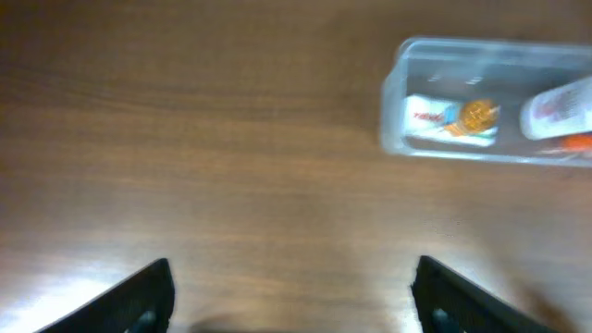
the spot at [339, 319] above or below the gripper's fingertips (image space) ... Below
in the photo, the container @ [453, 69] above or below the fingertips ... Above
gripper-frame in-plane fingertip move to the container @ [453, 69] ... Right by 0.207 m / up by 0.015 m
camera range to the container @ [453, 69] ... 0.393 m
